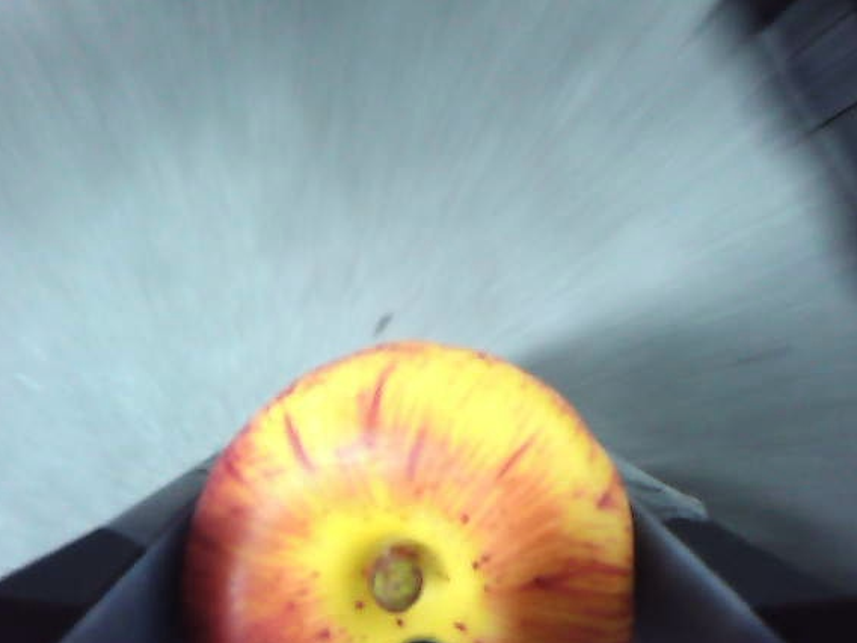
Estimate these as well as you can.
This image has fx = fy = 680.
I'd like the distance from the camera to the apple. Answer: Looks like 3.4 inches.
